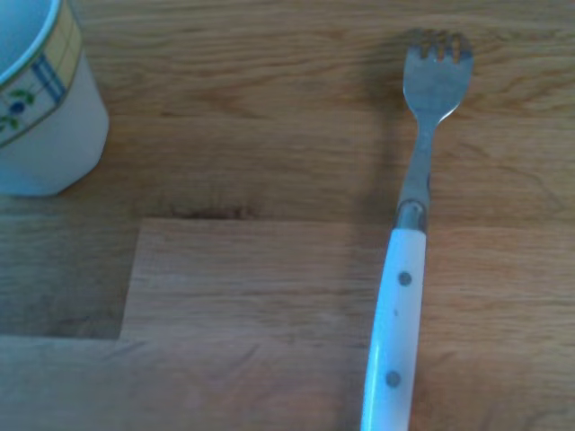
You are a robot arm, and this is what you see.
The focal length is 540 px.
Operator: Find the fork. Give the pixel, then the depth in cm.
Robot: (410, 269), 19.6 cm
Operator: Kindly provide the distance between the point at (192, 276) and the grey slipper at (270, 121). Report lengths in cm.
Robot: I can't tell, because I don't see any grey slipper.
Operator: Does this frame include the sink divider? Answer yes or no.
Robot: No.
